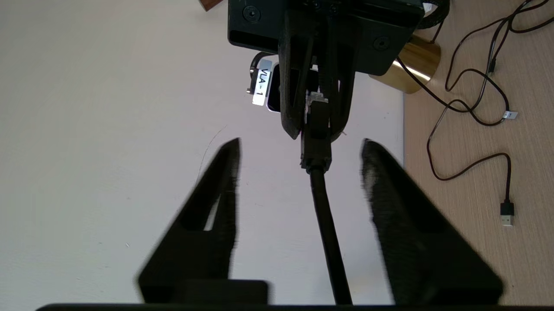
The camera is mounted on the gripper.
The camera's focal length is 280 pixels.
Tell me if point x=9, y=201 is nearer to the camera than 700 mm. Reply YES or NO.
YES
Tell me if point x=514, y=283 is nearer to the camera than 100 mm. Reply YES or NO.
NO
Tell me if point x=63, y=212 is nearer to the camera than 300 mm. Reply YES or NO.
NO
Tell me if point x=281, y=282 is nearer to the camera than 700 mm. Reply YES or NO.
YES
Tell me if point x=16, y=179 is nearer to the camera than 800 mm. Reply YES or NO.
YES
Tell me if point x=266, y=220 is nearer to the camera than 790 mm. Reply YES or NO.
YES
